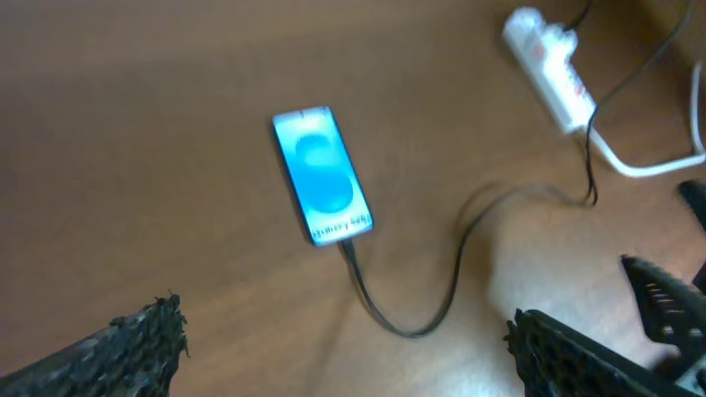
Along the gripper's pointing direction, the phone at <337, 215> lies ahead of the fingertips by 11.1 in.
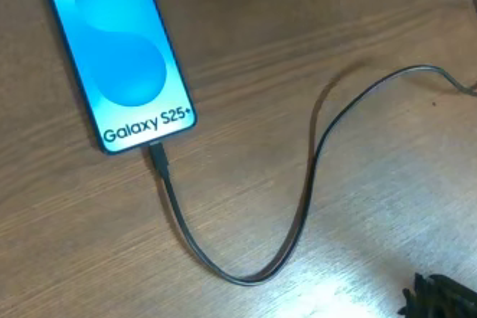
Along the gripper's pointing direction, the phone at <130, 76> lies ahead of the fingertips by 10.0 in.
